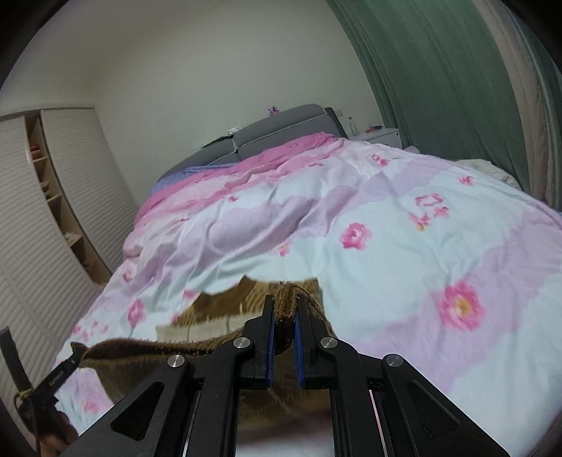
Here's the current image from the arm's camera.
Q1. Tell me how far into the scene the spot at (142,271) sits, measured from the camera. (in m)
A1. 0.558

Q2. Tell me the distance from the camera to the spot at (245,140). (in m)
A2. 1.813

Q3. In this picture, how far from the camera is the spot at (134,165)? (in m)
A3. 1.958

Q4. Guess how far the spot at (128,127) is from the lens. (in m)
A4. 1.740

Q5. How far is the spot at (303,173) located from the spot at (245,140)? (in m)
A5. 1.455

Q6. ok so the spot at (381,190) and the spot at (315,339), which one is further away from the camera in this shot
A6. spot at (381,190)

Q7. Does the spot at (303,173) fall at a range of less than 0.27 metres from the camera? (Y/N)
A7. N

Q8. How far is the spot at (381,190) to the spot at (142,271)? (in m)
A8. 0.712

